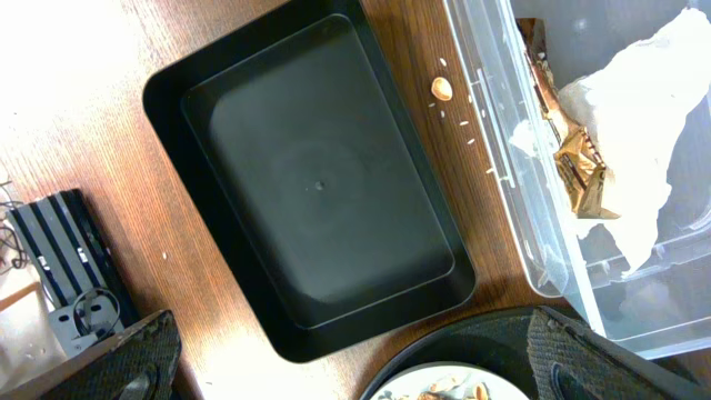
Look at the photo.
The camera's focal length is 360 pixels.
Q: Range to the spot at (676,288)?
A: Roughly 29.9 centimeters
Q: What's the depth to the spot at (688,39)?
A: Roughly 26.9 centimeters
Q: Depth to the spot at (688,81), please.
A: Roughly 27.4 centimeters
Q: What margin of depth does the spot at (26,265) have over the spot at (394,90)?
A: Roughly 5.9 centimeters
Q: Can you measure the spot at (26,265) to the spot at (688,81)?
A: Roughly 60.5 centimeters
Q: What's the depth of the spot at (307,106) in this frame?
A: Roughly 31.1 centimeters
